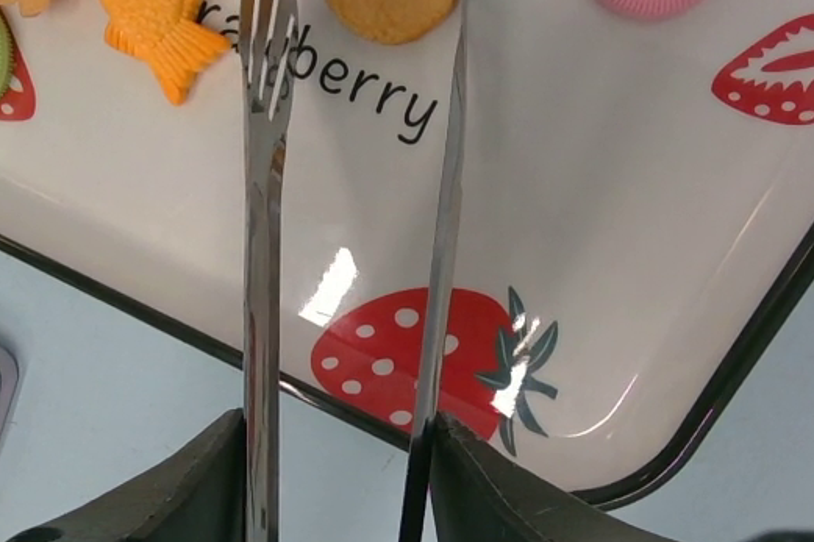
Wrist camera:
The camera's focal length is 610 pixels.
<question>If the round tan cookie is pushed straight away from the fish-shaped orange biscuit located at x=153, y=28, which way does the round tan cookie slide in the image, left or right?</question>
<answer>right</answer>
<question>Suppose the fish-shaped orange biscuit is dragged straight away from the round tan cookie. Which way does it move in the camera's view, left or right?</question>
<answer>left</answer>
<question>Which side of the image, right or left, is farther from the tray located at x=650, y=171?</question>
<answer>left</answer>
